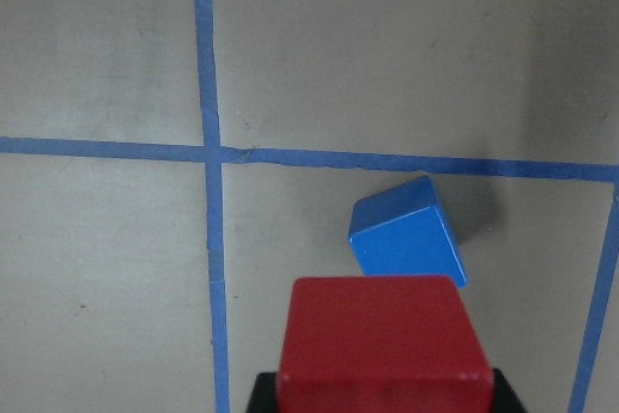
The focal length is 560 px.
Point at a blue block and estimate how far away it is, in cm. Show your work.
Position in the image: (401, 235)
Opposite edges: (360, 262), (451, 228)
Span in the image = sqrt((451 - 360)**2 + (262 - 228)**2) = 97 px
Actual span ~ 4.9 cm
Distance from the camera = focal length * actual span / span in the image = 560 * 4.9 / 97 = 28.3 cm
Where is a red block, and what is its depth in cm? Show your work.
Position in the image: (386, 376)
Opposite edges: (278, 381), (492, 381)
Span in the image = 492 - 278 = 214 px
Actual span ~ 4.8 cm
Distance from the camera = focal length * actual span / span in the image = 560 * 4.8 / 214 = 12.6 cm
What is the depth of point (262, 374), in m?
0.158
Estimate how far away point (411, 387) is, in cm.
12.3
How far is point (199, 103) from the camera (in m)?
0.320
